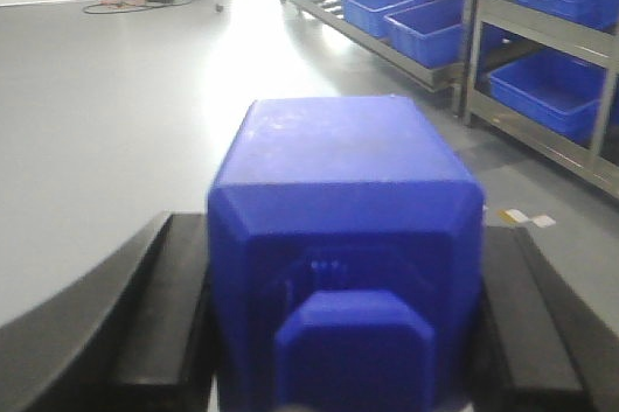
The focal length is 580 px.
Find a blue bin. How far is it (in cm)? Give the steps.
Pixel: (345, 217)
Opposite edges: (210, 267), (479, 267)
Span in pixels = 479 - 210 = 269 px
Physical span ≈ 4.0 cm
Depth = focal length · physical span / span in pixels = 580 · 4.0 / 269 = 8.6 cm
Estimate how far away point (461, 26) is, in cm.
238.7
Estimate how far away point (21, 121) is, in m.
2.540
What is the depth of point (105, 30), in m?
3.601
